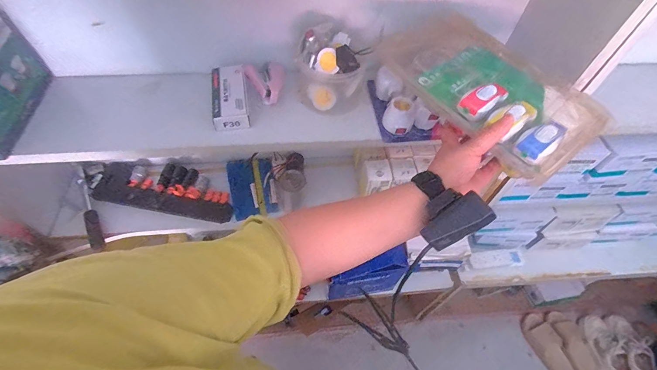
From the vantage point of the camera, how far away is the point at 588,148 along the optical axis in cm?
66.9

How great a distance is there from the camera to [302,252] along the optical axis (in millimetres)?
345

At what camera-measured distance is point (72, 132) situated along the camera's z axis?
0.604m

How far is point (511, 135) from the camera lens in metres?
0.380

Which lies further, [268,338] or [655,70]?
[268,338]

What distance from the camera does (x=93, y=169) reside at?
81.1 centimetres

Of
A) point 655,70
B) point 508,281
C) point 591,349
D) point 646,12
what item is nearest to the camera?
point 646,12

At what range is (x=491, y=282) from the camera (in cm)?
100.2

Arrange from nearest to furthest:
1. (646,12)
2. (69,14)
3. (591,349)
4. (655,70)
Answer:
(646,12) < (69,14) < (655,70) < (591,349)

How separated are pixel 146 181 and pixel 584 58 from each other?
90.9 cm

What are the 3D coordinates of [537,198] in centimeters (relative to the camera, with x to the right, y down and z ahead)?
(51.5, 3.3, 79.8)

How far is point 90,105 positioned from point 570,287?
164.5 centimetres

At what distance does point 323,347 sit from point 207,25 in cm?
128.6

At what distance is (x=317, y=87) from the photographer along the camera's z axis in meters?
0.537

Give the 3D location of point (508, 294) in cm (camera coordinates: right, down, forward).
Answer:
(72.2, 44.1, 130.2)

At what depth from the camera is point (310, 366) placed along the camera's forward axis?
1385mm

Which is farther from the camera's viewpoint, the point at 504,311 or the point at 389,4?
the point at 504,311

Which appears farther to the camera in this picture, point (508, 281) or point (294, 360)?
point (294, 360)

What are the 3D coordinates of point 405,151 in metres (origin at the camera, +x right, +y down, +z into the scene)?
(0.172, -0.074, 0.721)

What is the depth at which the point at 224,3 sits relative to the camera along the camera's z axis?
0.485 m

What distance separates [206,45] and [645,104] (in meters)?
0.878

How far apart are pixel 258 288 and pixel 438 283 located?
2.736ft

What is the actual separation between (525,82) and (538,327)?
4.272ft
